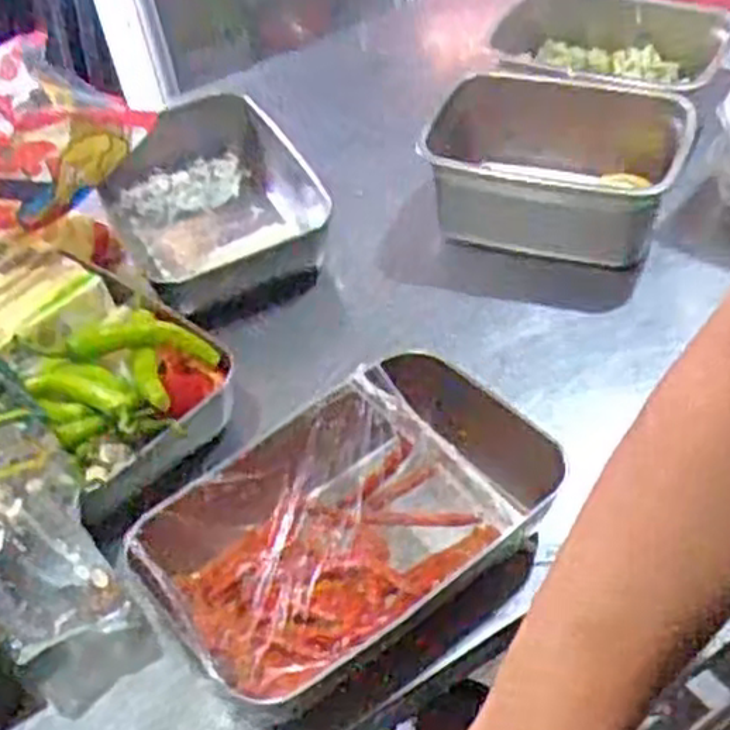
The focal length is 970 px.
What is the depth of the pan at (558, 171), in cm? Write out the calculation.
Edges: (418, 144), (674, 183)
Real size: about 19.5 cm
Size in pixels = sqrt((674 - 418)^2 + (183 - 144)^2) = 259 px
Distance = focal length * real size / size in pixels = 970 * 19.5 / 259 = 73.0 cm
